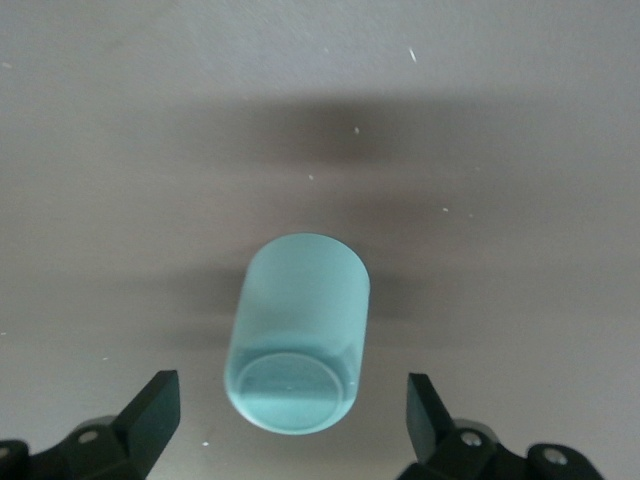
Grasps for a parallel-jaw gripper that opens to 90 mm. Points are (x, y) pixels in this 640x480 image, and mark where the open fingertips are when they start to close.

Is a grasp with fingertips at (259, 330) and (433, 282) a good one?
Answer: No

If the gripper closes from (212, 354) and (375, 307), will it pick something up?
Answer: Yes

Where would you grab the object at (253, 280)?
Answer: [[211, 326], [382, 349]]

